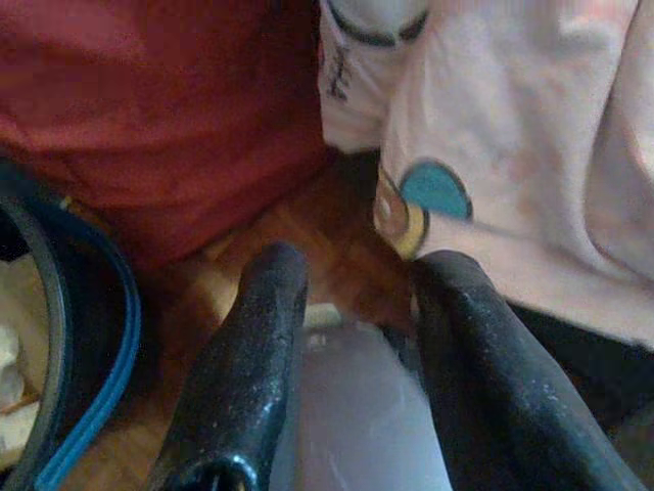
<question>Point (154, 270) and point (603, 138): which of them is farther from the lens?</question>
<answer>point (154, 270)</answer>
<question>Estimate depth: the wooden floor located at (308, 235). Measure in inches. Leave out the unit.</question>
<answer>21.8</answer>
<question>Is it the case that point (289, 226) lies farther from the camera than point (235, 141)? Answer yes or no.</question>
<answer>Yes</answer>
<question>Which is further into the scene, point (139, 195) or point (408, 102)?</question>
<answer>point (139, 195)</answer>
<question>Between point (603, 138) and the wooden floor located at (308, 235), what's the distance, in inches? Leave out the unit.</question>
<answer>15.5</answer>
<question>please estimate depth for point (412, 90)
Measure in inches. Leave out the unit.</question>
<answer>9.2</answer>
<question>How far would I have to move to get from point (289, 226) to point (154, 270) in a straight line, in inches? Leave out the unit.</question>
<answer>7.1</answer>
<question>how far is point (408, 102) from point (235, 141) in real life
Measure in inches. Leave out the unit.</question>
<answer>8.3</answer>
